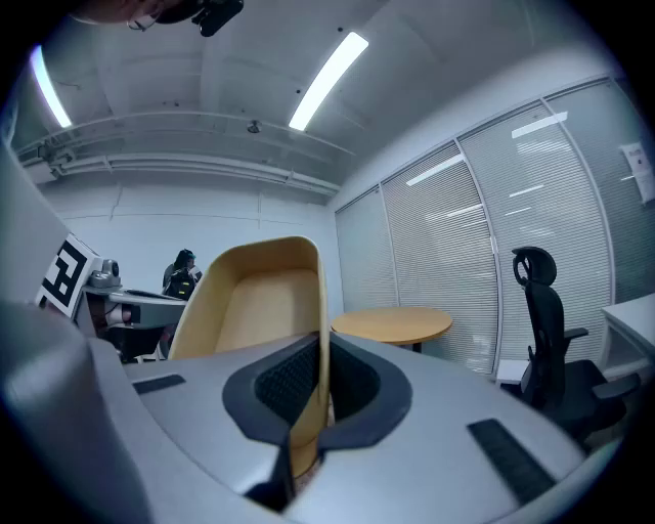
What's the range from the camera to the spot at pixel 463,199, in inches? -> The spot at pixel 463,199 sits about 45.0 inches away.
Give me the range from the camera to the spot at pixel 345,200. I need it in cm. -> That's 264.0 centimetres.
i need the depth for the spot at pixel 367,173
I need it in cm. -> 217.0 centimetres.
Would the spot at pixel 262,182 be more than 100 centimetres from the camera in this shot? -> Yes.
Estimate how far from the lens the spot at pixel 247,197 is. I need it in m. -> Its depth is about 2.357 metres.
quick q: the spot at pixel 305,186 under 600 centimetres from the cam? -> Yes.
